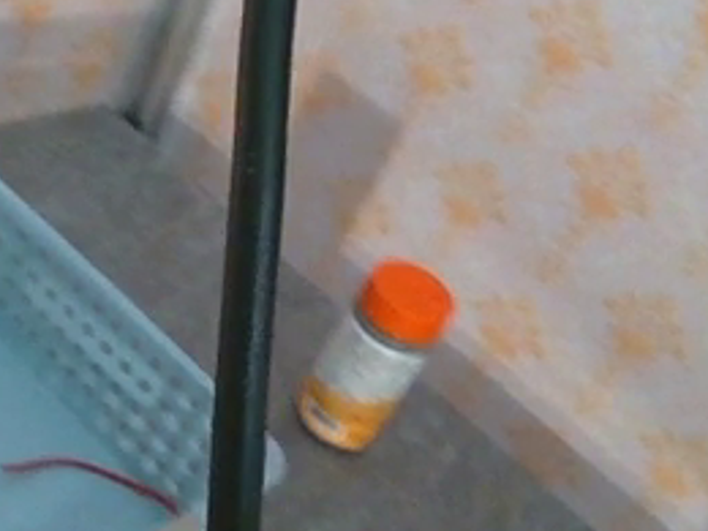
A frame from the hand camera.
The actual distance between pixel 551,208 and pixel 472,216 is close to 5.7cm.
By my estimate, pixel 412,230 is 78.0cm from the camera.
The depth of pixel 551,208 is 71.9cm.
